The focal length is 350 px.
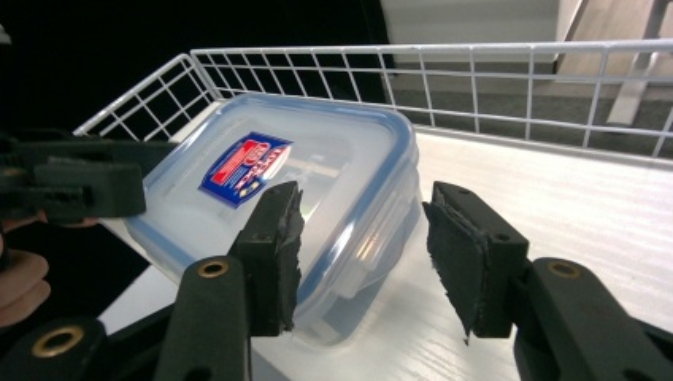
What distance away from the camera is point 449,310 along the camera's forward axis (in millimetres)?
131

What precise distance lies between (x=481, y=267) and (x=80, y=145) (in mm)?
214

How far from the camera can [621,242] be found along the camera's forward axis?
0.127m

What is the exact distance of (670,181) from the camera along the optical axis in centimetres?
13.6

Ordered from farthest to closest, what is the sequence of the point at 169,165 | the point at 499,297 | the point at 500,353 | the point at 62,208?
the point at 169,165
the point at 62,208
the point at 500,353
the point at 499,297

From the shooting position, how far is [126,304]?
1.566 feet

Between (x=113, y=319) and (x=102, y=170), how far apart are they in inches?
16.99

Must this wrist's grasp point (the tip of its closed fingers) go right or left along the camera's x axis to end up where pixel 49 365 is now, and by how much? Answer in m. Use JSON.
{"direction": "left", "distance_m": 0.051}

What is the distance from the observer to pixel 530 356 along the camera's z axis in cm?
6.7

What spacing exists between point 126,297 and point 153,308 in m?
0.062

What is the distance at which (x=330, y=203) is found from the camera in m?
0.119

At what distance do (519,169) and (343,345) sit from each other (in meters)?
0.115

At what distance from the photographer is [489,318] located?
0.248 ft

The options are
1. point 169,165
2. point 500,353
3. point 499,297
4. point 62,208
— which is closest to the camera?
point 499,297

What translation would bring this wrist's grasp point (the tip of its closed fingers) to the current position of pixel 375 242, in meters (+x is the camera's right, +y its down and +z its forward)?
(0.004, 0.009, 0.002)

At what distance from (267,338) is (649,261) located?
0.482 ft

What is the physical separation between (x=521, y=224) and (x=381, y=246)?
0.222ft

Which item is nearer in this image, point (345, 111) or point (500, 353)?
point (500, 353)

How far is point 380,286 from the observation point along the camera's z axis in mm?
146

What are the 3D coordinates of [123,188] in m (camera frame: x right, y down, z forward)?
(-0.088, -0.001, 0.142)

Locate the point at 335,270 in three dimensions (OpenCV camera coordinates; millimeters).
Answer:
(0, 23, 98)

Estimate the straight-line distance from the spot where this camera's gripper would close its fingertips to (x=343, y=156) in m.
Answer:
0.040

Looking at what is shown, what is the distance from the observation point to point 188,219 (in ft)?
0.460

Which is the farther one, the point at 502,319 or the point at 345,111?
the point at 345,111

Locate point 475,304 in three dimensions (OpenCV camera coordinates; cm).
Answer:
(3.1, 2.5, 7.7)

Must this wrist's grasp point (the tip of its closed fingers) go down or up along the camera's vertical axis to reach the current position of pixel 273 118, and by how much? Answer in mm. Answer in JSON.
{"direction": "up", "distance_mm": 47}

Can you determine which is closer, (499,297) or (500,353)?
(499,297)
